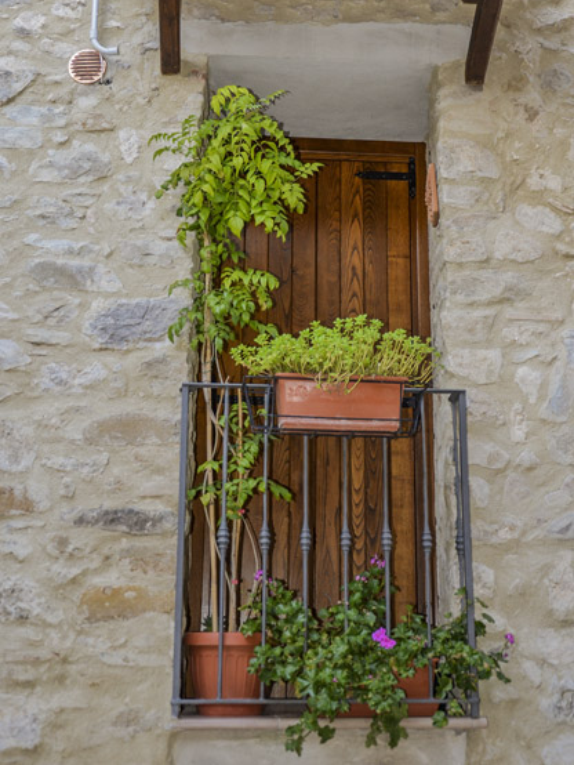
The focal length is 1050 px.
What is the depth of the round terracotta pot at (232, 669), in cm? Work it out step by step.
Opposite edges: (227, 632), (227, 717)
Actual span ≈ 27.4 cm
Span in the image = 717 − 632 = 85 px
Distance = focal length × actual span / span in the image = 1050 × 27.4 / 85 = 338.5 cm
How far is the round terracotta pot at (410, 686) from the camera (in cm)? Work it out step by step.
Opposite edges: (342, 717), (435, 701)
Actual span ≈ 30.1 cm
Span in the image = √((435 − 342)² + (717 − 701)²) = 94 px
Distance = focal length × actual span / span in the image = 1050 × 30.1 / 94 = 336.2 cm
